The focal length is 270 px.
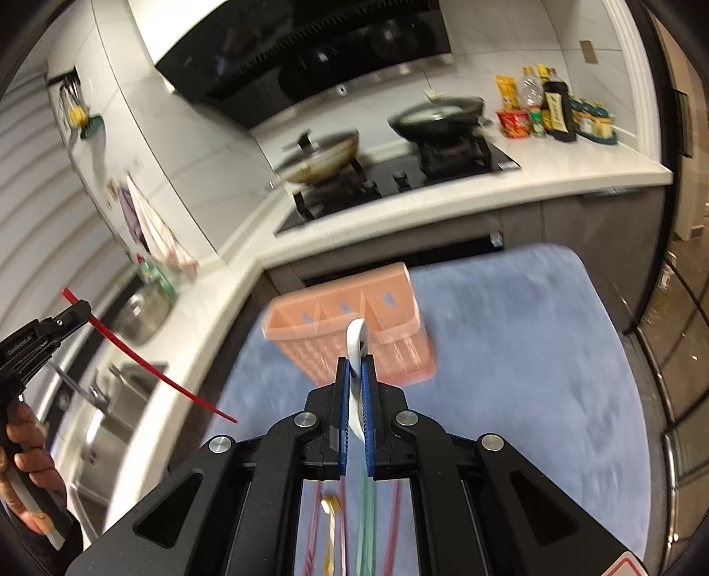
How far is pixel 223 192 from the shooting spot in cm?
84.3

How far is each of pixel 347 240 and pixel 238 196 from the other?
1.768ft

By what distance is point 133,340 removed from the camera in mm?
682

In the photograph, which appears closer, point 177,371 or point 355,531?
point 355,531

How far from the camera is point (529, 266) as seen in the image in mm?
408

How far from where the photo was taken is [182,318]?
0.69 metres

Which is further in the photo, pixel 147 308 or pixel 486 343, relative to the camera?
pixel 147 308

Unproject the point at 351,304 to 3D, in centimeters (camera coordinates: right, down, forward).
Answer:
(-0.6, 0.9, 35.1)

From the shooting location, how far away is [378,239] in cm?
68.2

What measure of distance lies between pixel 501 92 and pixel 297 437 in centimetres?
122.3

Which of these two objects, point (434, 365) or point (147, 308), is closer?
point (434, 365)

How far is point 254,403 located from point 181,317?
45.6 cm

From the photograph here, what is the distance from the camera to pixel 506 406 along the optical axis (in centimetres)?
27.5

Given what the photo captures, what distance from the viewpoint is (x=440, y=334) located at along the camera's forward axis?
39.4cm

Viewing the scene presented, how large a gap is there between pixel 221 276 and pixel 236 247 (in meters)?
0.13

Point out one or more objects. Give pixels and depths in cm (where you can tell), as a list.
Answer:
- chopstick [137,357]
- blue cloth [532,355]: 30.5 cm
- gold utensil [330,514]: 25.8 cm
- pink utensil basket [399,347]: 31.6 cm

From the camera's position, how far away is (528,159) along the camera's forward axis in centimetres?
59.1

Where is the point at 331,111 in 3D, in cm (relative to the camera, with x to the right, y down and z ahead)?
(-10.5, -76.8, 94.1)
